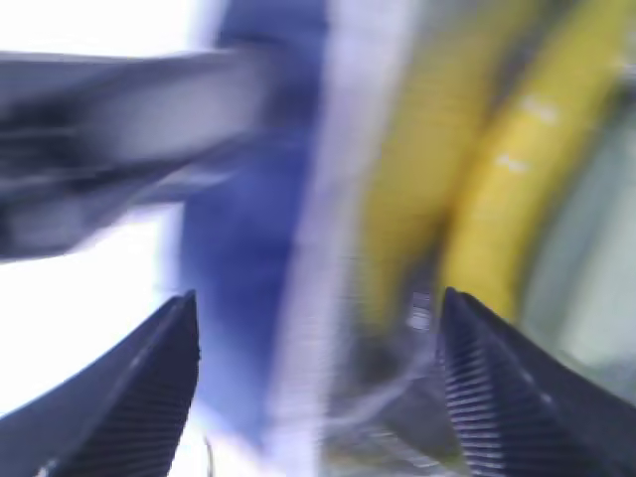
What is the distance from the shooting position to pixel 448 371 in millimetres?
118

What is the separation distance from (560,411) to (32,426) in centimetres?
7.4

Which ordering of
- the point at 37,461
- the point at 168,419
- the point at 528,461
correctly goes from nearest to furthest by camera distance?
the point at 37,461
the point at 528,461
the point at 168,419

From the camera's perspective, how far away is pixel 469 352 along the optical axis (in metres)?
0.104

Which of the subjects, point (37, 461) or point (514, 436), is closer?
point (37, 461)

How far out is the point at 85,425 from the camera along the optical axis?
0.229 feet

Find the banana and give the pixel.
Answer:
(497,219)

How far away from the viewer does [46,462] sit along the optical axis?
59 millimetres

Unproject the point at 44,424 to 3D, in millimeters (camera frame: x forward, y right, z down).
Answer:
(67, -38, 28)

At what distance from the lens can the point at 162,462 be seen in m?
0.104

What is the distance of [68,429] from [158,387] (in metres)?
0.033

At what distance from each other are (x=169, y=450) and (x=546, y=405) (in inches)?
3.09

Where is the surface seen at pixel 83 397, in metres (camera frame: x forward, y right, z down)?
(0.075, -0.036, 0.027)

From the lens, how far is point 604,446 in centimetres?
6.1

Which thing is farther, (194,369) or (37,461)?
(194,369)

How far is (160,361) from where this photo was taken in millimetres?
99

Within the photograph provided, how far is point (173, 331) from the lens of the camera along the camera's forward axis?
10.5cm

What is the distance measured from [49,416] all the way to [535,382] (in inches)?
2.89
